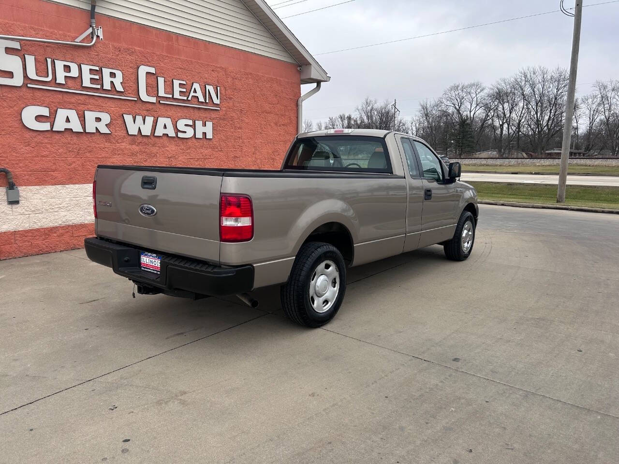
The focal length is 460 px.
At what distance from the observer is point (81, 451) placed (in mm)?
2539

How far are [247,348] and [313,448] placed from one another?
1471mm

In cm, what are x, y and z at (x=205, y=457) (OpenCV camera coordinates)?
(-57, 124, 251)

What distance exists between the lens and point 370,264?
7.07 m

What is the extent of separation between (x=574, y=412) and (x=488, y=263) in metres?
4.42

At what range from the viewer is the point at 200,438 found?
2680 mm

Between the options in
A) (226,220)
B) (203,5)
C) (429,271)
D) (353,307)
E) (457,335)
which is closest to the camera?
(226,220)

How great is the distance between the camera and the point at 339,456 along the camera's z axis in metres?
2.54

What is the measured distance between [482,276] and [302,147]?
311 cm

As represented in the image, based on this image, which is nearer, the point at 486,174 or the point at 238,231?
the point at 238,231

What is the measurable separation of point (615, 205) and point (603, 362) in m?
14.9

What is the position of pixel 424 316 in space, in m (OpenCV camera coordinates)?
(1.20, 0.89, 4.77)

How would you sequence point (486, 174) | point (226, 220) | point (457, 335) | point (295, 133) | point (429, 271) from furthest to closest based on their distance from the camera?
point (486, 174), point (295, 133), point (429, 271), point (457, 335), point (226, 220)

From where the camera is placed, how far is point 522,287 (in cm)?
588

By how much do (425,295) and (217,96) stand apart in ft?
21.2

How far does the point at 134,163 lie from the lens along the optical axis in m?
8.37

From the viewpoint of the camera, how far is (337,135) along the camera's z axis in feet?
19.3

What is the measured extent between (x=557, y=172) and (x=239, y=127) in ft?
118

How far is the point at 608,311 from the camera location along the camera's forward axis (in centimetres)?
500

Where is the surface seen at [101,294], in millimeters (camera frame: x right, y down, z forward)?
(-2457, 741, 5402)

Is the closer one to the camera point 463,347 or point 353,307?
point 463,347

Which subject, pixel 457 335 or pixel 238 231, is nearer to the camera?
pixel 238 231

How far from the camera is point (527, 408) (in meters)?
3.05
